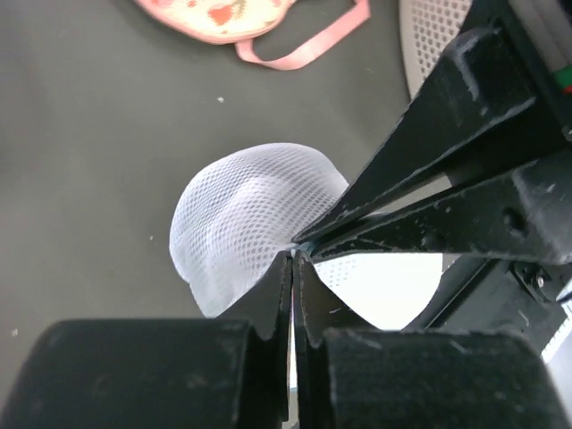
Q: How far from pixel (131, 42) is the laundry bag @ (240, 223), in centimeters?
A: 26.7
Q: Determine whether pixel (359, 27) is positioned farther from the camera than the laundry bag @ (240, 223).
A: yes
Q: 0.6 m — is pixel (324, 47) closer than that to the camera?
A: yes
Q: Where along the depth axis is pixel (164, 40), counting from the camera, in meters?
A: 0.354
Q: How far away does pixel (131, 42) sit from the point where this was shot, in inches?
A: 13.6
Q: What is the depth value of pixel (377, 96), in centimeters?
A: 41.2
